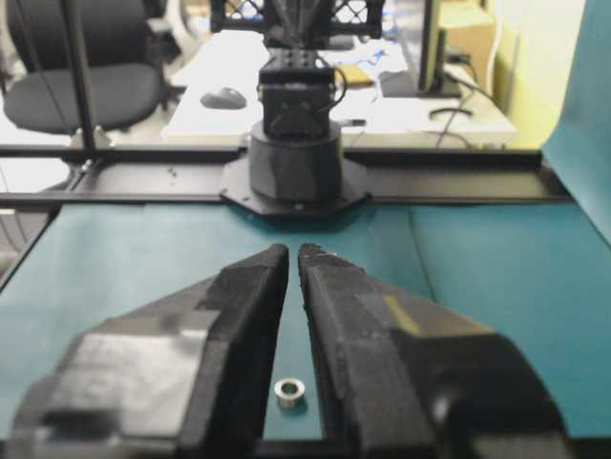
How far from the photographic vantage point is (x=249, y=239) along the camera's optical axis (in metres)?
0.748

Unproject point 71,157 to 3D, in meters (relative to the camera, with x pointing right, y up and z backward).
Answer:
(-0.354, 0.125, -0.952)

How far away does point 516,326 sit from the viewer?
0.601 metres

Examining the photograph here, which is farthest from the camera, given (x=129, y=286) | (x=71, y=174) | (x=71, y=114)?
(x=71, y=114)

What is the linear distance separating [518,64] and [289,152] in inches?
58.01

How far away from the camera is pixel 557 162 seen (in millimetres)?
890

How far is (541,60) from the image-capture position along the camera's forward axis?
182.1cm

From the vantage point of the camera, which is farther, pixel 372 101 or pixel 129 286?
pixel 372 101

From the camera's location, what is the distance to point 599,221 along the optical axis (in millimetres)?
767

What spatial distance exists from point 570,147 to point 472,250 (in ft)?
0.873

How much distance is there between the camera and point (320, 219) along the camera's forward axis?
2.578ft

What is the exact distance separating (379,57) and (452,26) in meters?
0.595

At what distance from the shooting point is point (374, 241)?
0.741m

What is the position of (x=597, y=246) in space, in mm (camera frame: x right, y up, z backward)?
(347, -9, -728)

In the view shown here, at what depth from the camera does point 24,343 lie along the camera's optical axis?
0.586m

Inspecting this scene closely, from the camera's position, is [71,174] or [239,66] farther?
[239,66]

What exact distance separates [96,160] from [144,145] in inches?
2.97

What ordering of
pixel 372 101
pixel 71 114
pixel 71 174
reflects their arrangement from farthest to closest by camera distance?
pixel 71 114 > pixel 372 101 > pixel 71 174

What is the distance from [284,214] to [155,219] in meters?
0.167

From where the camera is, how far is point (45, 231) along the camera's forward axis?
77.5 centimetres

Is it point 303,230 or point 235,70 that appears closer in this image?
point 303,230

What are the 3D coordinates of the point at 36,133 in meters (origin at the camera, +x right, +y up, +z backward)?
(-0.775, 0.307, -1.815)

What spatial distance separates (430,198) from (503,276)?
0.190m
